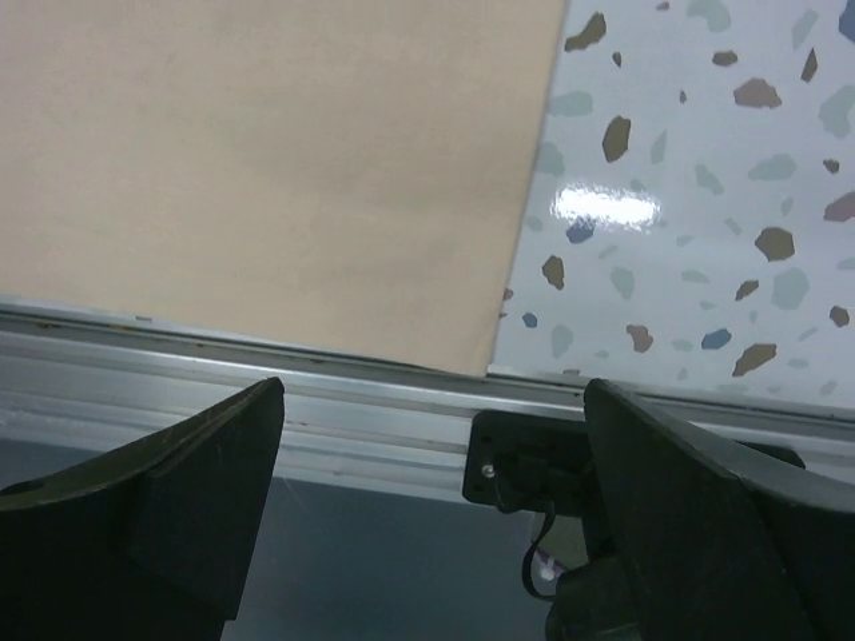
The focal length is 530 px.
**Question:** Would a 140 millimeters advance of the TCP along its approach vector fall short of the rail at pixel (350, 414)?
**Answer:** No

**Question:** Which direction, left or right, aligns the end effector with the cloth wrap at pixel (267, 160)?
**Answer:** Left

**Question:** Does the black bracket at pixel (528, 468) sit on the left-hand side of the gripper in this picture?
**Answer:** No

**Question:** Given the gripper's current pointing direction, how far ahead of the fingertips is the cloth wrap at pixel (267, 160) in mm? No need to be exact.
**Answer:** 151 millimeters

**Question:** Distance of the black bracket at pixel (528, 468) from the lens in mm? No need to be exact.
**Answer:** 330 millimeters

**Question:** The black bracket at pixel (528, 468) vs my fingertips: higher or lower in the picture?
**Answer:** Lower

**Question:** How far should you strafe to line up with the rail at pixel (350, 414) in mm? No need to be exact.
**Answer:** Left: 55 millimeters

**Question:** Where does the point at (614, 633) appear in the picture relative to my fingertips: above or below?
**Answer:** Below

